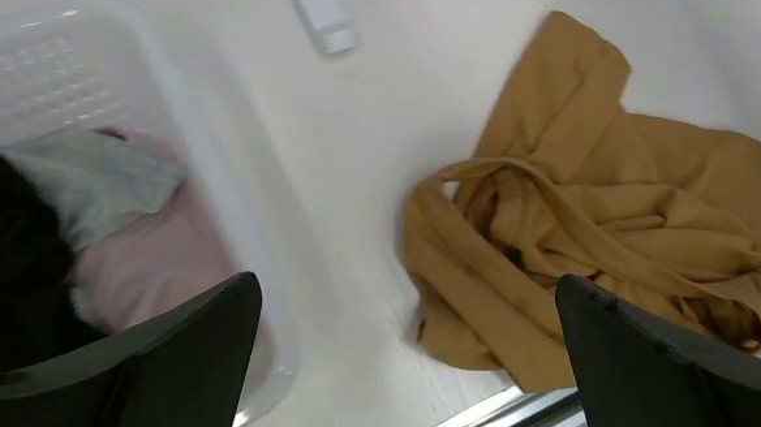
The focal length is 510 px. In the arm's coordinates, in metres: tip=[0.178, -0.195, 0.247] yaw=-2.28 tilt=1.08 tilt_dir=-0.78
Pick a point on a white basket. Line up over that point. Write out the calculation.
White basket: at (222, 169)
Where the gripper would land: (371, 316)
Offset right in the image ≈ -0.092 m
Offset up in the image ≈ 0.077 m
Image right, in the arm's axes = (cos(yaw), sin(yaw)) = (cos(-2.28), sin(-2.28)) = (-0.651, -0.759)
Image up, in the arm's axes = (-sin(yaw), cos(yaw)) = (0.759, -0.651)
Move = offset right × image right + offset up × image up = -0.092 × (-0.651, -0.759) + 0.077 × (0.759, -0.651) = (0.118, 0.020) m
Target = tip + move = (0.178, -0.195) + (0.118, 0.020) = (0.296, -0.175) m
Length of the move = √(0.118² + 0.020²) = 0.120 m
Already lined up (within 0.02 m)? 0.120 ≥ 0.02, so no
